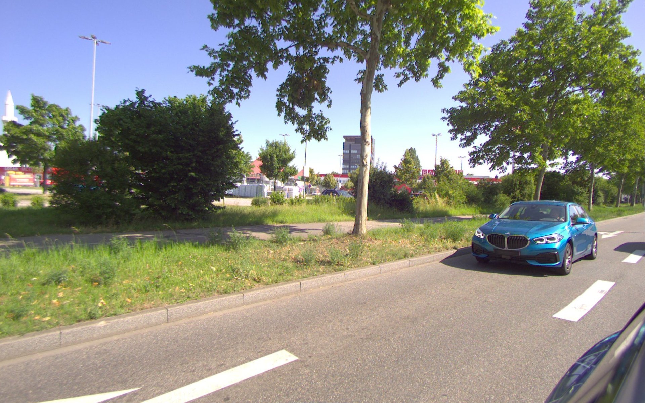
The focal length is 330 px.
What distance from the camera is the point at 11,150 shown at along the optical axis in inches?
1071

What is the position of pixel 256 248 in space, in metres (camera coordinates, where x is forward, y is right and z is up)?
(7.93, -1.47, -1.17)

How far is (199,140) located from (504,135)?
15715 mm

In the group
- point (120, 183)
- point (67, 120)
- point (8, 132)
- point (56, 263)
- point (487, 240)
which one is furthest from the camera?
point (67, 120)

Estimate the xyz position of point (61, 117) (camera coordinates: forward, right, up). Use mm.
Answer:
(27871, -21439, 6493)

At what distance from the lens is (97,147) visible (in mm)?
10982

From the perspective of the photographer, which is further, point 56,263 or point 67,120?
point 67,120

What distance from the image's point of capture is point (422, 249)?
8.16 metres

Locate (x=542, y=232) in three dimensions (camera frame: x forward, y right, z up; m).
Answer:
(6.60, 4.44, -0.66)

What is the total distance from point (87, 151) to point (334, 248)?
9.14 meters

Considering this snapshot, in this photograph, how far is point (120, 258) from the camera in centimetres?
584

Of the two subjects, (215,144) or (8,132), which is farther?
(8,132)

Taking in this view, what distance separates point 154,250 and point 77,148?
6.95 meters

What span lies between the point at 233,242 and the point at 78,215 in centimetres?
645

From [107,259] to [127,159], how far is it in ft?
22.0

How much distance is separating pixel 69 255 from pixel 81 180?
6221mm

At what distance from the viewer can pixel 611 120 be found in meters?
25.9

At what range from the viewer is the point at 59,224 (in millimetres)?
11309

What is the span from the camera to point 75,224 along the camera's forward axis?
1164 centimetres

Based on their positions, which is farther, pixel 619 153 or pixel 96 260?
pixel 619 153

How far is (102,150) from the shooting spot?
11306 mm

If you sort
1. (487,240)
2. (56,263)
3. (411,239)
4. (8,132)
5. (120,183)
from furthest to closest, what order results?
(8,132) → (120,183) → (411,239) → (487,240) → (56,263)

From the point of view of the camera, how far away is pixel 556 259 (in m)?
6.44
